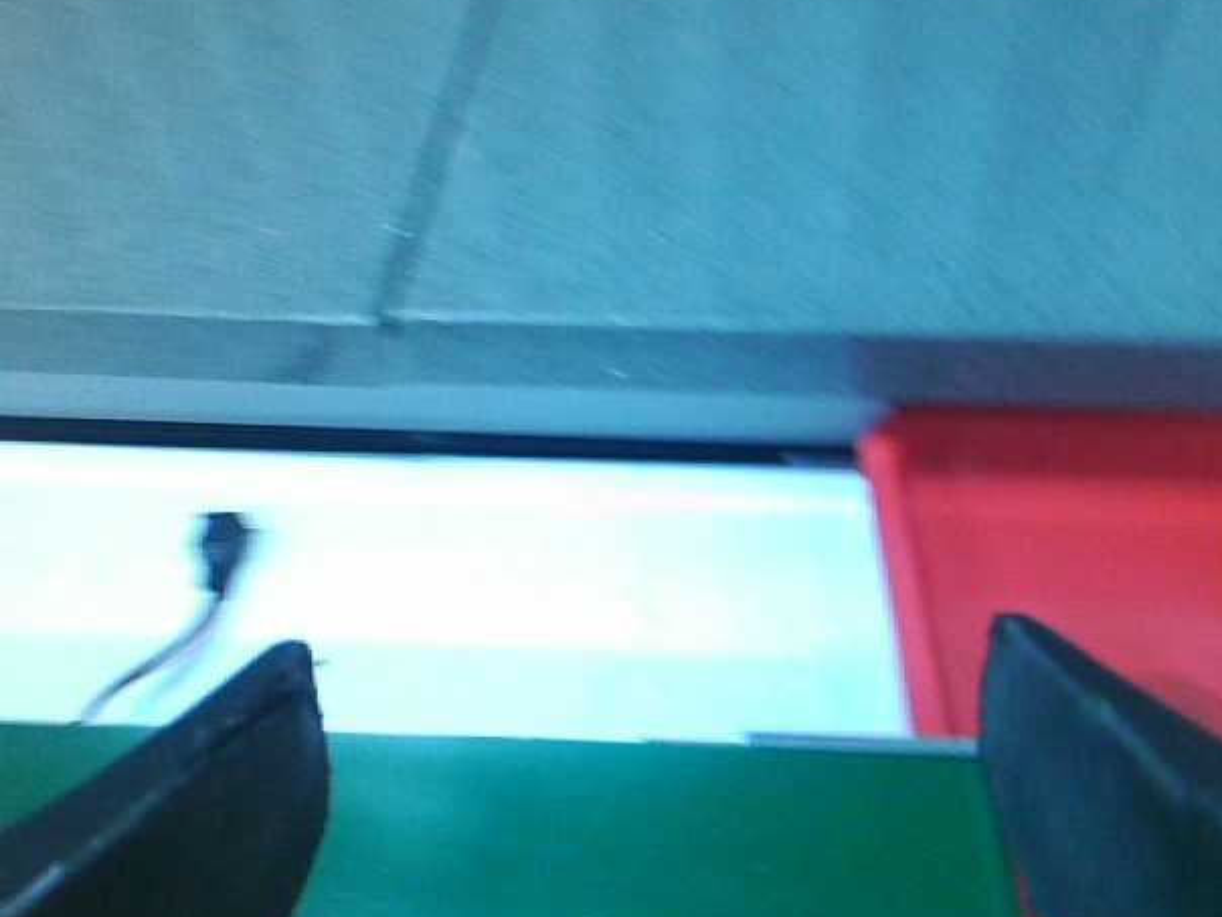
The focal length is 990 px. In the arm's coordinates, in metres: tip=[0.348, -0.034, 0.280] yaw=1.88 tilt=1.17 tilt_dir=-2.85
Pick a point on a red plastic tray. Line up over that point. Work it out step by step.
Red plastic tray: at (1140, 531)
Spot straight below the gripper: below the image
Error right in the image ≈ 0.226 m
Error up in the image ≈ 0.230 m
Image right, in the arm's axes = (cos(yaw), sin(yaw)) = (cos(1.88), sin(1.88)) = (-0.304, 0.953)
Image up, in the arm's axes = (-sin(yaw), cos(yaw)) = (-0.953, -0.304)
Move = error right × image right + error up × image up = 0.226 × (-0.304, 0.953) + 0.230 × (-0.953, -0.304) = (-0.288, 0.145) m
Target = tip + move = (0.348, -0.034) + (-0.288, 0.145) = (0.060, 0.111) m
Distance to move = √((-0.288)² + 0.145²) = 0.322 m
Lined up to begin with (within 0.02 m)? 0.322 ≥ 0.02, so no
